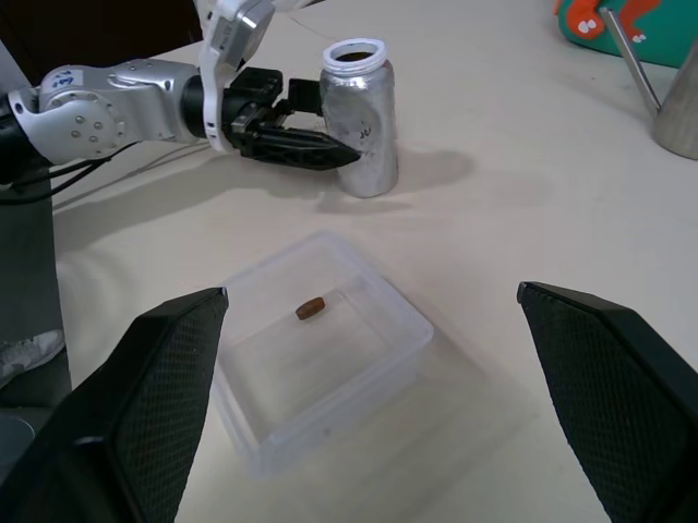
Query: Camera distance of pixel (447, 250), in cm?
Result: approximately 31.4 cm
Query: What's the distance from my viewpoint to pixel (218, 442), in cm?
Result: approximately 24.1 cm
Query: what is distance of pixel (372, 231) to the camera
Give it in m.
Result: approximately 0.340 m
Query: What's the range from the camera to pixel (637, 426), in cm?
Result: approximately 6.3 cm
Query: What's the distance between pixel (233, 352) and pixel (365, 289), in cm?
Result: approximately 9.9 cm
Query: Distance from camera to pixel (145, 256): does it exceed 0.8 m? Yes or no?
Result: no
